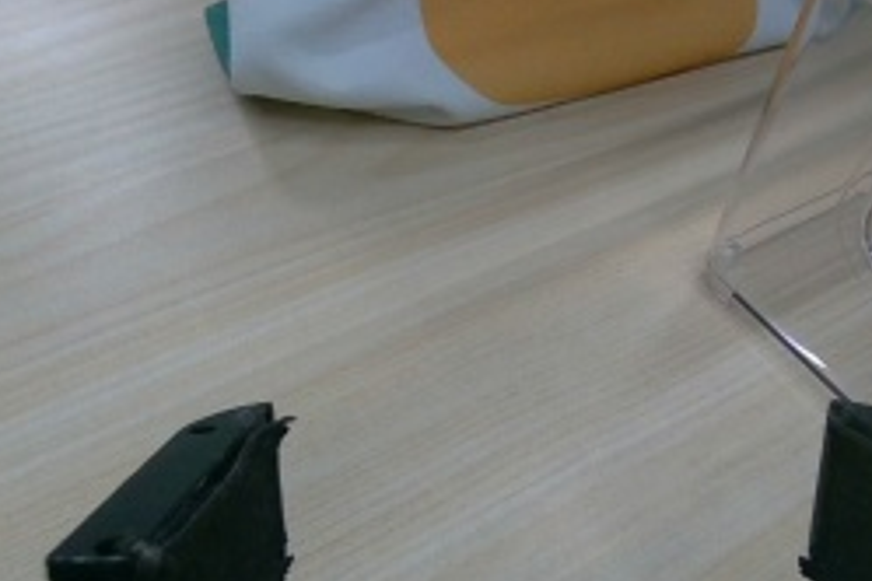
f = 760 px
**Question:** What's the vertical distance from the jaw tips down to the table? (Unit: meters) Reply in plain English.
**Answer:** The tips are 0.043 m up.

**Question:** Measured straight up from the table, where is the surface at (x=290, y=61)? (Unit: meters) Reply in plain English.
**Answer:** Its height is 0.021 m.

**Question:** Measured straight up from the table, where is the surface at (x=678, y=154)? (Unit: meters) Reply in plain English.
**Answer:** It's 0.000 m up.

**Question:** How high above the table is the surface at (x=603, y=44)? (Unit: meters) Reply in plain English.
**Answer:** It's 0.018 m up.

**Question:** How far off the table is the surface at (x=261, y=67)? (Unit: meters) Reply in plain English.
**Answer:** It's 0.019 m up.

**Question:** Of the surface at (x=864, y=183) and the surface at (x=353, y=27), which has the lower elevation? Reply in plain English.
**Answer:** The surface at (x=864, y=183) is lower.

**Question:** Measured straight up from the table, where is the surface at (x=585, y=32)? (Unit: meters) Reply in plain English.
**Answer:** It's 0.021 m up.

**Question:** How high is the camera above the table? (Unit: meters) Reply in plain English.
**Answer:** The camera is at 0.138 m.

